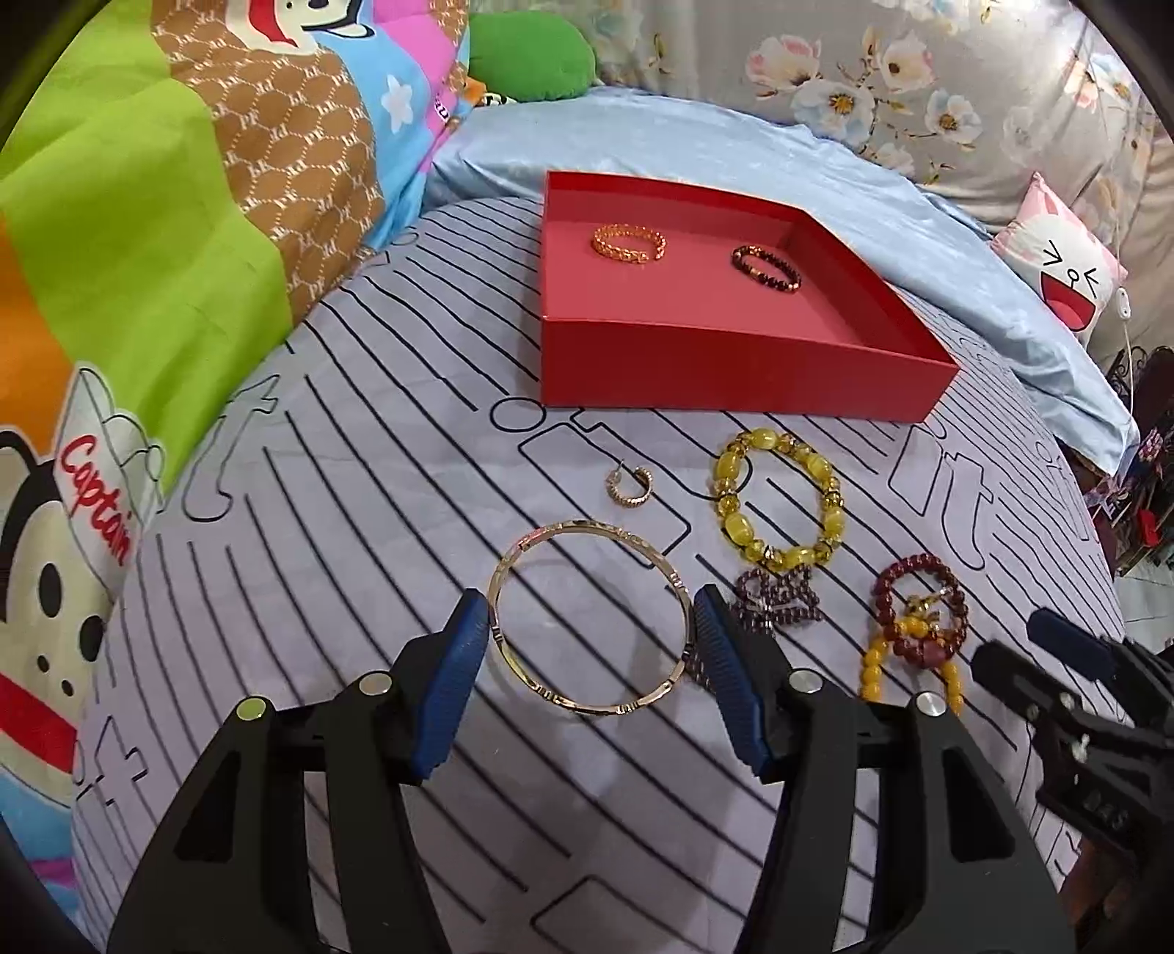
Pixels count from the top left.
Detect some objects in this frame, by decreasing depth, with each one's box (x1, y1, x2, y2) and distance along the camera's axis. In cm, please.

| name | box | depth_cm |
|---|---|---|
| red box | [541, 172, 958, 423] | 17.2 |
| dark red bead bracelet | [873, 553, 969, 669] | 15.0 |
| yellow bead bracelet | [859, 634, 964, 716] | 14.1 |

